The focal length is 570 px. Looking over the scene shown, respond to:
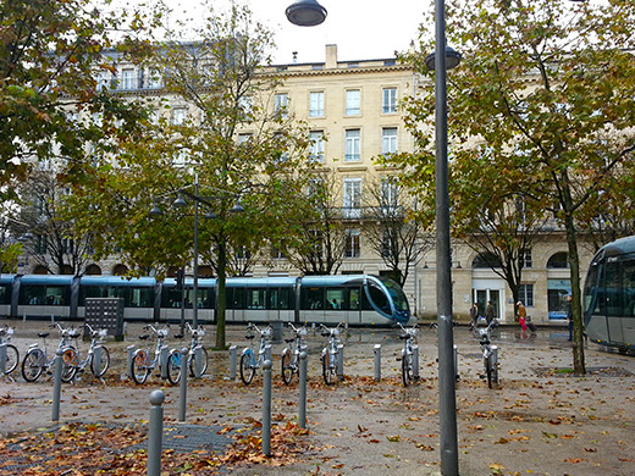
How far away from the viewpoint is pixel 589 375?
12.1 m

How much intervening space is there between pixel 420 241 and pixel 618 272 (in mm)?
21889

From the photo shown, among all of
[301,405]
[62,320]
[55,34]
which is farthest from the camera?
[62,320]

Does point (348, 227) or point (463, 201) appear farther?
point (348, 227)

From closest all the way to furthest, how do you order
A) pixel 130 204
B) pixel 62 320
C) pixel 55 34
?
pixel 55 34 → pixel 130 204 → pixel 62 320

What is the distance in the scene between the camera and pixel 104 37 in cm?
976

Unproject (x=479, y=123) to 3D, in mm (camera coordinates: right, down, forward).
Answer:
(3517, -2480, 12177)

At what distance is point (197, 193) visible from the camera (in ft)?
57.0

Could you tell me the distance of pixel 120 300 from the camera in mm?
21288

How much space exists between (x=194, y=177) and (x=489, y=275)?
1061 inches

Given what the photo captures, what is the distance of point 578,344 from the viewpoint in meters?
12.2

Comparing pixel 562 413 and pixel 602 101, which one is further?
pixel 602 101

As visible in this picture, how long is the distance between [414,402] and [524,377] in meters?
4.11

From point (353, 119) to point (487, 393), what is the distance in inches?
1396

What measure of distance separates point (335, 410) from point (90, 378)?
6.65m

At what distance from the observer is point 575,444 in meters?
6.18

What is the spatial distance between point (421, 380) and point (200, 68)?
45.4 ft

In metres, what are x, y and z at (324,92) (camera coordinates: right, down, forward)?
(0.54, -11.33, 44.01)

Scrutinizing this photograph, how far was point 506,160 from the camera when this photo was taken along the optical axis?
12.4m

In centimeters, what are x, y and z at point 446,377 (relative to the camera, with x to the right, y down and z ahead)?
(123, 134, 538)

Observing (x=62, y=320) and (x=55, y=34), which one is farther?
(x=62, y=320)

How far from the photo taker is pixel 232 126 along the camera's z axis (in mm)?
18976

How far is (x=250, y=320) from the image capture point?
1281 inches
